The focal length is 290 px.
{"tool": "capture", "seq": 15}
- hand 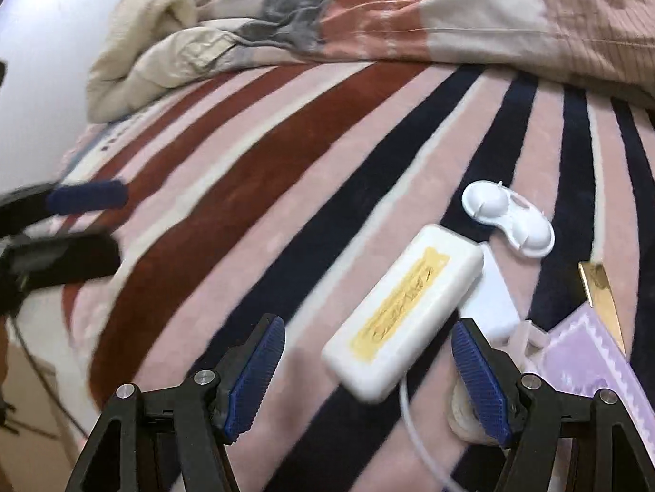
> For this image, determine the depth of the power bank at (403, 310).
12.0 cm
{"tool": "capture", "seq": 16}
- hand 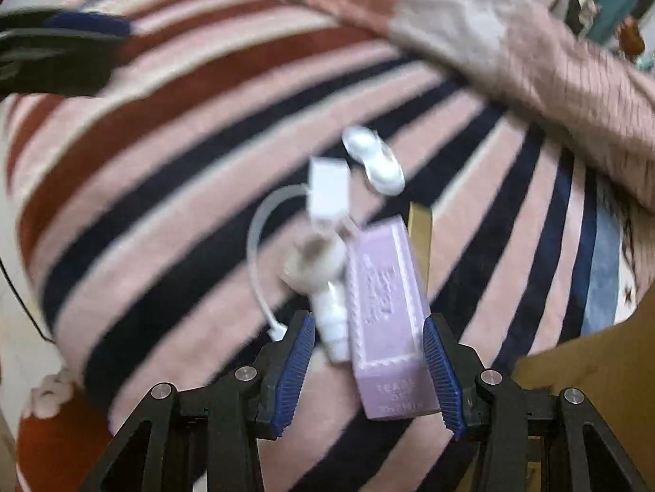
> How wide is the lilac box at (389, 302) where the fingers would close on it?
3.9 cm
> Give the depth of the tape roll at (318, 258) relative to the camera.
15.3 cm
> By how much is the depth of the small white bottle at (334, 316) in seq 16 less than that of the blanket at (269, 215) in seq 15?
3.5 cm
